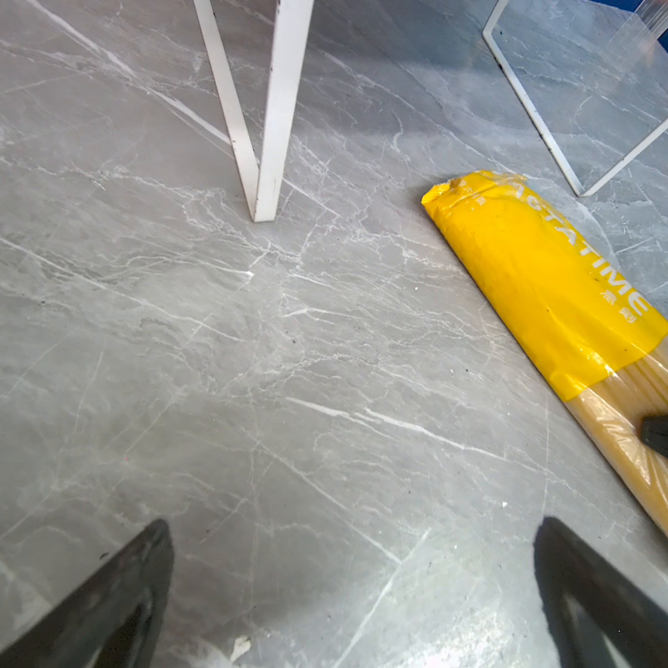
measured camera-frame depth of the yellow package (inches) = 8.5
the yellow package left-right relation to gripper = right
